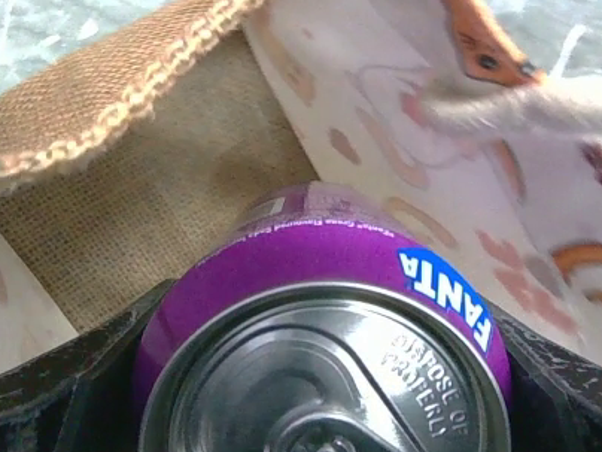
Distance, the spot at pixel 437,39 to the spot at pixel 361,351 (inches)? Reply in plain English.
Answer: Measured in 3D, the distance from the spot at pixel 437,39 to the spot at pixel 361,351 is 2.2 in.
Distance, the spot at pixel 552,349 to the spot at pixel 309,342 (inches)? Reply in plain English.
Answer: Measured in 3D, the distance from the spot at pixel 552,349 to the spot at pixel 309,342 is 1.8 in.
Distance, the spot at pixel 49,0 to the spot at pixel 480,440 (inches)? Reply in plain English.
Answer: Measured in 3D, the distance from the spot at pixel 49,0 to the spot at pixel 480,440 is 7.8 in.
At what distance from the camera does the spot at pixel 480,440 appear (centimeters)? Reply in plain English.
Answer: Measured from the camera, the spot at pixel 480,440 is 8.7 cm away.
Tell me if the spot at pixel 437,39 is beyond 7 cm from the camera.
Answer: Yep.
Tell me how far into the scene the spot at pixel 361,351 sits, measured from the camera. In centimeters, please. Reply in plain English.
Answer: From the lens, the spot at pixel 361,351 is about 8.6 cm away.
